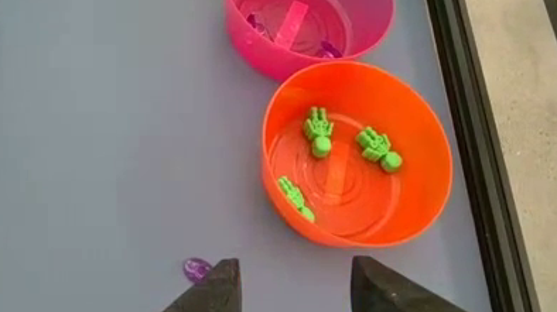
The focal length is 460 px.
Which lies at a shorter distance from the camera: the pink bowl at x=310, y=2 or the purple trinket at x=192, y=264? purple trinket
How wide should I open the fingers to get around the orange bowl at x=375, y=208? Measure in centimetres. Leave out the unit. 11.4
